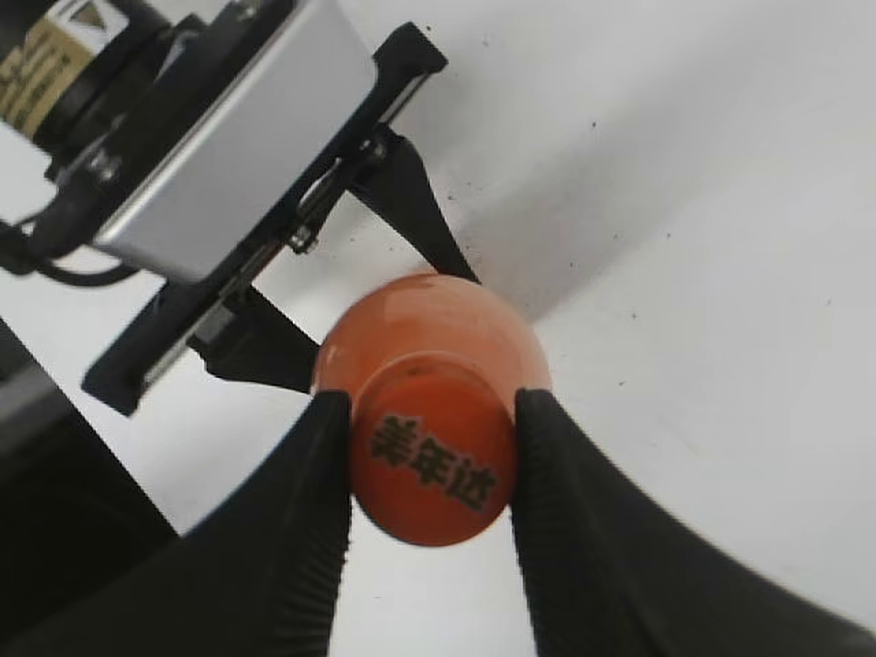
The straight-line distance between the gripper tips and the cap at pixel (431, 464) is 0.4 inches.
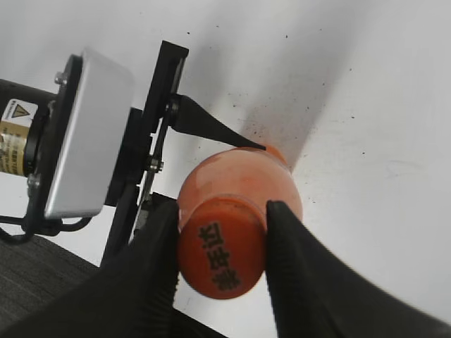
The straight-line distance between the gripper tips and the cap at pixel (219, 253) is 0.6 inches.
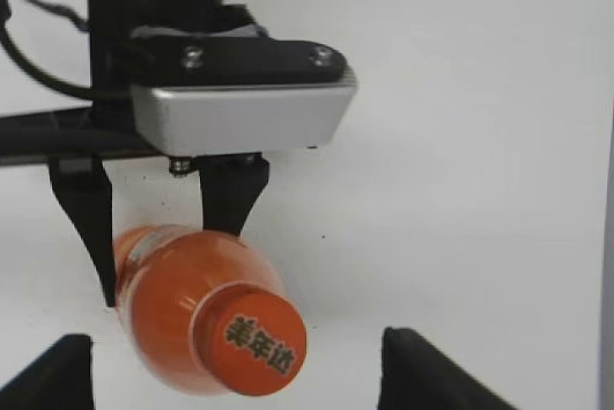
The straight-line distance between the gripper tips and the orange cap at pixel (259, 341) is 1.3 inches.
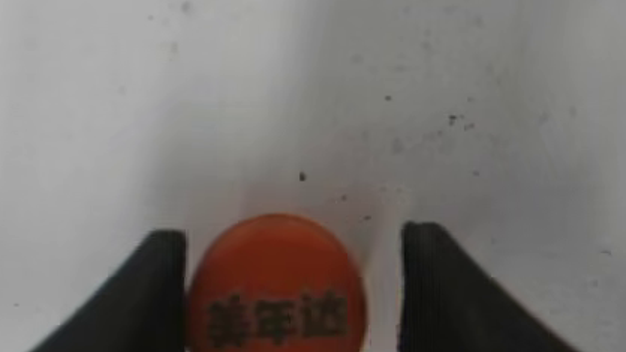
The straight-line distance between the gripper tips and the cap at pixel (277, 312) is 0.5 inches.
